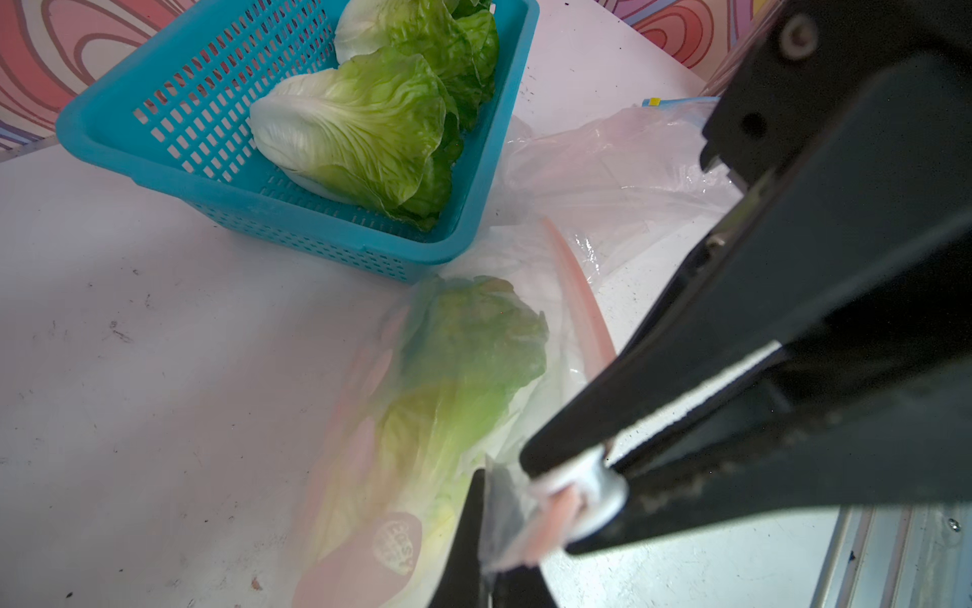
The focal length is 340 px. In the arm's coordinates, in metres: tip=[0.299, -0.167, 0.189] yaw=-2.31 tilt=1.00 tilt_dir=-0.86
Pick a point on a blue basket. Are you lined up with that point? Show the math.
Blue basket: pixel (157, 123)
Going straight down, the gripper lands at: (445, 500)
Error right in the image ~ -0.227 m
Error up in the image ~ 0.224 m
Image right, in the arm's axes = (cos(yaw), sin(yaw)) = (cos(-2.31), sin(-2.31)) = (-0.674, -0.739)
Image up, in the arm's axes = (-sin(yaw), cos(yaw)) = (0.739, -0.674)
Move = error right * image right + error up * image up = -0.227 * (-0.674, -0.739) + 0.224 * (0.739, -0.674) = (0.319, 0.017) m
Goal = tip + move = (0.299, -0.167) + (0.319, 0.017) = (0.618, -0.150) m
Distance to move = sqrt(0.319**2 + 0.017**2) = 0.319 m
Lined up (within 0.02 m)? 0.319 >= 0.02, so no
